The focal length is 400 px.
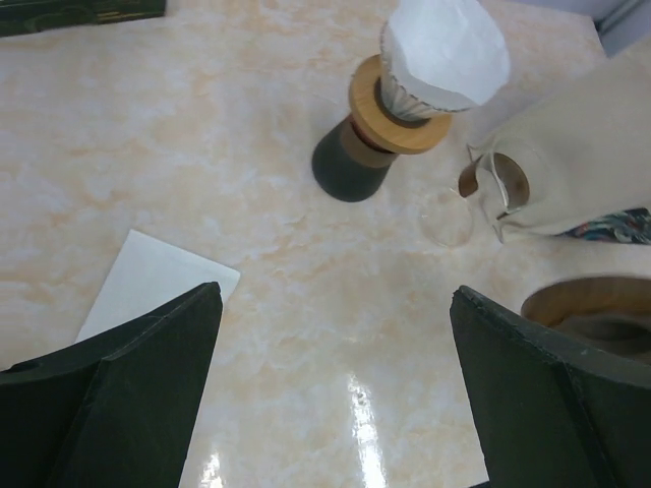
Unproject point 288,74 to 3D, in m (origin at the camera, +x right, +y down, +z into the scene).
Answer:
(-0.054, -0.216, 0.502)

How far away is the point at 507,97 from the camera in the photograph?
619 mm

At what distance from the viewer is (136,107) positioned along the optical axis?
1.406 feet

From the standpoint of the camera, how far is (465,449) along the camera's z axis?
42.9cm

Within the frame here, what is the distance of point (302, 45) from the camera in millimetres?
524

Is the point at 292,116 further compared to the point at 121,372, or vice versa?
the point at 292,116

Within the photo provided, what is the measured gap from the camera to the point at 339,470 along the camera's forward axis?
1.260 feet

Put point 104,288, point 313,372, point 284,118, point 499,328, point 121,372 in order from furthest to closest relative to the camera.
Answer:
1. point 284,118
2. point 313,372
3. point 104,288
4. point 499,328
5. point 121,372

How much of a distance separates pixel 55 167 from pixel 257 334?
0.846ft

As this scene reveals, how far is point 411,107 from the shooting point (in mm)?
314

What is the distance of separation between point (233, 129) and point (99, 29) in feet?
0.605

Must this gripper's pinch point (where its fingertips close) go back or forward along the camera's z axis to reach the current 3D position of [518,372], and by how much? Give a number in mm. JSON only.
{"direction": "back", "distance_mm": 56}

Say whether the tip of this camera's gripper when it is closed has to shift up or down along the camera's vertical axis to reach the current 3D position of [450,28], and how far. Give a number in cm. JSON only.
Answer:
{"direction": "up", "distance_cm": 17.6}

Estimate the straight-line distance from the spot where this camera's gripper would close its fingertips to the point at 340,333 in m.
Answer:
0.285

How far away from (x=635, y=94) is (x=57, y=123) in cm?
57.1

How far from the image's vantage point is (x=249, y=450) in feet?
1.198

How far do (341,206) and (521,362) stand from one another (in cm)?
38.5

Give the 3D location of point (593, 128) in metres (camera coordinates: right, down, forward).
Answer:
(0.278, -0.123, 0.415)

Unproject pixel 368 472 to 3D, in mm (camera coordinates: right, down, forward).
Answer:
(38, 226, 392)

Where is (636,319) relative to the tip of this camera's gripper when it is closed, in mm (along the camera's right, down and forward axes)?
(159, 20, 57)

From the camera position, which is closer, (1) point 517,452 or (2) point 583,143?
(1) point 517,452

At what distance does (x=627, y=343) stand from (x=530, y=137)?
326mm

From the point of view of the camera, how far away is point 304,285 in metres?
0.428

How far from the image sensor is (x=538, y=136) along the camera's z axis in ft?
1.535

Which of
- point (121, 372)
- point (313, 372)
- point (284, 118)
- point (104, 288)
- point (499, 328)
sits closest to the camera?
point (121, 372)

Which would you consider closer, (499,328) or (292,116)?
(499,328)

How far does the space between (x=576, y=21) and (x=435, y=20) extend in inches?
25.96
